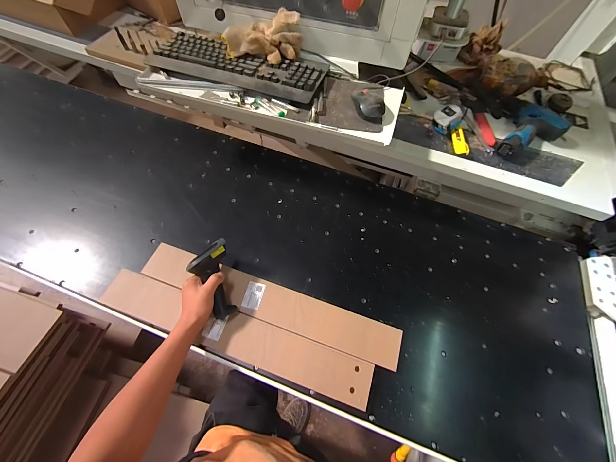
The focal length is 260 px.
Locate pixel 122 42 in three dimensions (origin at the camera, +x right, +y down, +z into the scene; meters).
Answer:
(-0.540, -0.550, 0.765)

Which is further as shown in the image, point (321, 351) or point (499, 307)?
point (499, 307)

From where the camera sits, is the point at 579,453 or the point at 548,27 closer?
the point at 579,453

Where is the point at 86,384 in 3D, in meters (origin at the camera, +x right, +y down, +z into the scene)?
(-0.894, 0.621, 1.055)

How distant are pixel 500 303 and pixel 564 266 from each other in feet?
0.790

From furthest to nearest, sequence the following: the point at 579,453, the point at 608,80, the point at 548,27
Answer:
the point at 548,27 → the point at 608,80 → the point at 579,453

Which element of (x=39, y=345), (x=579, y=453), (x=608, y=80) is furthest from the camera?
(x=608, y=80)

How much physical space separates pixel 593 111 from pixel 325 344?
106.3 centimetres

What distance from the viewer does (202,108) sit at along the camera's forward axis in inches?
59.04

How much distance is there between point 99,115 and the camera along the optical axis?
2.834 ft

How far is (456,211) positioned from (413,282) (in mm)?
275

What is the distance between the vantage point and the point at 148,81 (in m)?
0.645

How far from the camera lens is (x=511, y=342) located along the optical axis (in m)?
0.595

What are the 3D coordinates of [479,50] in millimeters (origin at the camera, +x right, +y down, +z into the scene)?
(547, -577, 836)

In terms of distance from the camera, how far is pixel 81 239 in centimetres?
68.8

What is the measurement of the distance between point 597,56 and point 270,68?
118.7 centimetres

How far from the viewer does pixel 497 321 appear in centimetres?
61.3

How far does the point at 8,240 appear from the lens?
675mm

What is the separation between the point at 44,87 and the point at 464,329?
1.617 metres

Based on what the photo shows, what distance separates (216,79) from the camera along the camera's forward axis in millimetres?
632

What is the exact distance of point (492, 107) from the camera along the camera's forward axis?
0.777 metres

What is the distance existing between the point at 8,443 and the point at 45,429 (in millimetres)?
92
